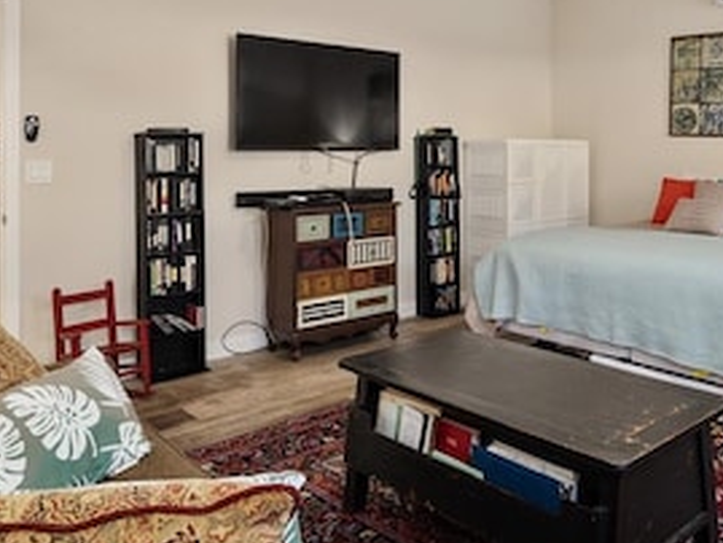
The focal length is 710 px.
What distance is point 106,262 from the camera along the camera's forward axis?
4050 mm

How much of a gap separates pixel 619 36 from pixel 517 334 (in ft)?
9.25

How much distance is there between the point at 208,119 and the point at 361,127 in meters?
0.97

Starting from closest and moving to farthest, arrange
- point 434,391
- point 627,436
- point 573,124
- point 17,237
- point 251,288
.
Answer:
point 627,436 → point 434,391 → point 17,237 → point 251,288 → point 573,124

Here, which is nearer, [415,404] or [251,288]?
[415,404]

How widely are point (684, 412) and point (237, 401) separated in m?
2.29

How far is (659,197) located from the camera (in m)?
4.78

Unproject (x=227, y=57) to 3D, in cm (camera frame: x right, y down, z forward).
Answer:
(-75, -126, 421)

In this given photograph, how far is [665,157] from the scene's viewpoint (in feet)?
16.3

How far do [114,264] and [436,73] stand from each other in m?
2.48

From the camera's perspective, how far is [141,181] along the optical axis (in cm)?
401

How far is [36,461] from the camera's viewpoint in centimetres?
154

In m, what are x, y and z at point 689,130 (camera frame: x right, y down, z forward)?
(2.40, -1.03, 4.77)

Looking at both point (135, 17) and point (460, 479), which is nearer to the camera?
point (460, 479)

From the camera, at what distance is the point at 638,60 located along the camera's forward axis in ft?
16.6

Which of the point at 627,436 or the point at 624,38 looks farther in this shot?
the point at 624,38

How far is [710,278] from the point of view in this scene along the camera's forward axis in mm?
2902

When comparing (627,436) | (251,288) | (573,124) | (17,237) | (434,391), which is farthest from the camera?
(573,124)

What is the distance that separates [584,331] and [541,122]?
114 inches

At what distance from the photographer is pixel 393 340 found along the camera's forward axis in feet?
14.9

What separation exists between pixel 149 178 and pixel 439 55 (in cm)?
225

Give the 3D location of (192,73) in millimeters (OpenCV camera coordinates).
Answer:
(-913, -1131, 4120)

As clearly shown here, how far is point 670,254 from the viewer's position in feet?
10.6
